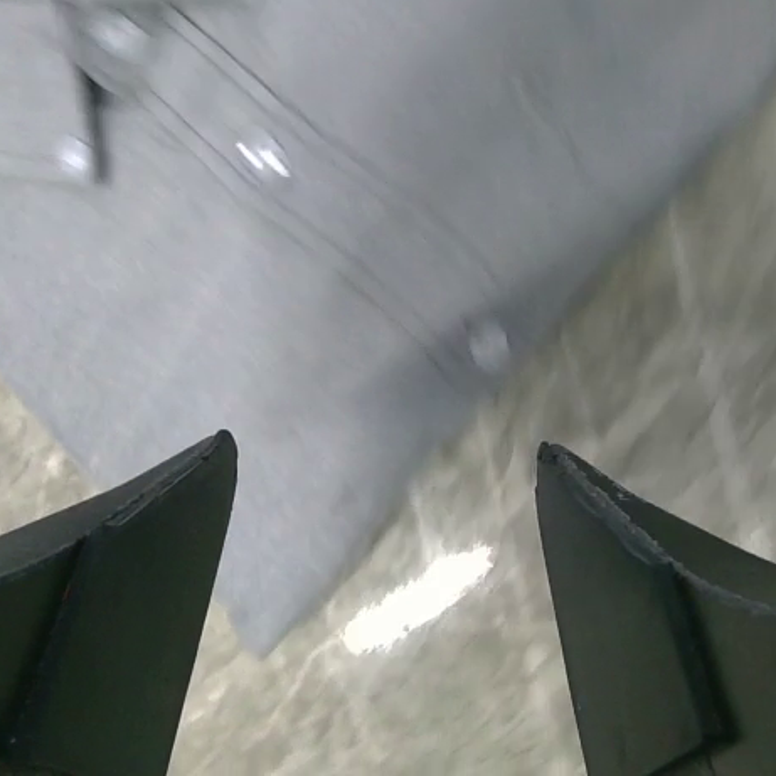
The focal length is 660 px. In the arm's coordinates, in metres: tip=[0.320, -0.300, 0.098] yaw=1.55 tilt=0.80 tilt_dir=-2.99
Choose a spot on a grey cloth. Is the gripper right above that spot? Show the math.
Grey cloth: pixel (354, 179)
Going straight down, the gripper lands at: (424, 417)
Offset right in the image ≈ -0.020 m
Offset up in the image ≈ 0.071 m
Image right, in the arm's axes = (cos(yaw), sin(yaw)) = (cos(1.55), sin(1.55)) = (0.021, 1.000)
Image up, in the arm's axes = (-sin(yaw), cos(yaw)) = (-1.000, 0.021)
Move = offset right * image right + offset up * image up = -0.020 * (0.021, 1.000) + 0.071 * (-1.000, 0.021) = (-0.071, -0.019) m
New position = tip + move = (0.320, -0.300) + (-0.071, -0.019) = (0.249, -0.319) m
Distance to move = sqrt((-0.071)^2 + (-0.019)^2) = 0.073 m
Lined up (within 0.02 m)? 0.073 >= 0.02, so no
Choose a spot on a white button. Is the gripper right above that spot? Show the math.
White button: pixel (488, 342)
Going straight down, the gripper lands at: (424, 417)
Offset right in the image ≈ 0.019 m
Offset up in the image ≈ 0.023 m
Image right, in the arm's axes = (cos(yaw), sin(yaw)) = (cos(1.55), sin(1.55)) = (0.021, 1.000)
Image up, in the arm's axes = (-sin(yaw), cos(yaw)) = (-1.000, 0.021)
Move = offset right * image right + offset up * image up = 0.019 * (0.021, 1.000) + 0.023 * (-1.000, 0.021) = (-0.023, 0.019) m
New position = tip + move = (0.320, -0.300) + (-0.023, 0.019) = (0.297, -0.281) m
Distance to move = sqrt((-0.023)^2 + 0.019^2) = 0.030 m
Lined up (within 0.02 m)? 0.030 >= 0.02, so no
